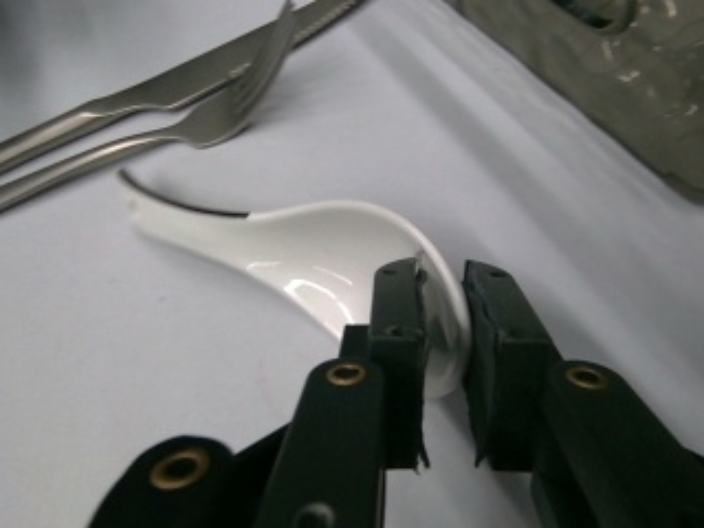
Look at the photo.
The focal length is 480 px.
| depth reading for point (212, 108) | 0.18 m |
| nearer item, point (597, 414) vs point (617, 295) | Point (597, 414) |
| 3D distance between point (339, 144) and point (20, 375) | 0.12 m |
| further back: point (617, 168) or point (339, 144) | Point (339, 144) |
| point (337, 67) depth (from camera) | 0.17 m |
